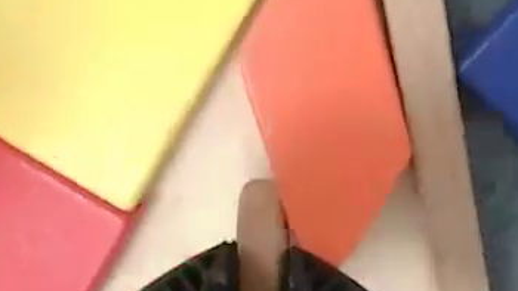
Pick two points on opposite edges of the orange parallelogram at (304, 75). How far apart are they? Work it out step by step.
Actual span ≈ 2.6 cm
Endpoints: (246, 88), (389, 58)
Span in pixels = sqrt((389 - 246)^2 + (88 - 58)^2) = 146 px
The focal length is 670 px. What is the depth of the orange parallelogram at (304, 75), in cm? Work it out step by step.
Depth = focal length * actual span / span in pixels = 670 * 2.6 / 146 = 11.9 cm
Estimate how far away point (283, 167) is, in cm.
12.3
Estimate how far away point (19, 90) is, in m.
0.123
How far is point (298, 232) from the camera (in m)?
0.127
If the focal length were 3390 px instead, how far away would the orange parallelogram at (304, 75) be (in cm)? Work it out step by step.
Depth = focal length * actual span / span in pixels = 3390 * 2.6 / 146 = 60.4 cm
